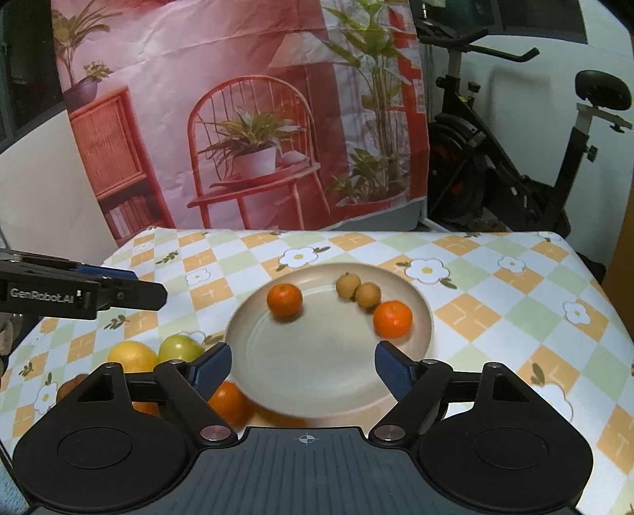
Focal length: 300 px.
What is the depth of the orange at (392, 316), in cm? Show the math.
True span ≈ 3.4 cm
Edges: (392, 300), (392, 338)
Span in pixels = 338 - 300 = 38 px
Distance = focal length * true span / span in pixels = 300 * 3.4 / 38 = 26.8 cm
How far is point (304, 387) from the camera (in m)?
0.240
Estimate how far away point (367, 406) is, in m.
0.188
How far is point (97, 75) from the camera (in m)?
0.540
